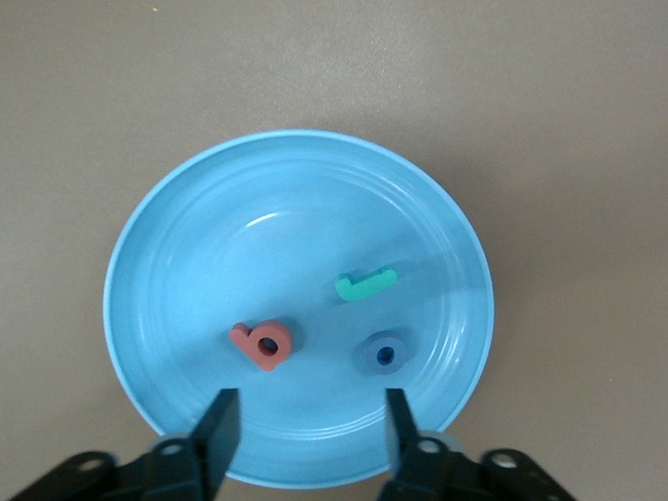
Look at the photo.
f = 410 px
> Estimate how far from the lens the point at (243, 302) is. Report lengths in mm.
219 millimeters.
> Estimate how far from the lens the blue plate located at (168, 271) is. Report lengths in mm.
210 millimeters.
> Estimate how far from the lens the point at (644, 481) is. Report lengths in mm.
266 millimeters.
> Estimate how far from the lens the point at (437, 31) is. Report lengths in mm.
195 millimeters.
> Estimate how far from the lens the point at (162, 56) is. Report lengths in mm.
193 millimeters.
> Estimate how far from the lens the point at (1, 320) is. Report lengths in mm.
221 millimeters.
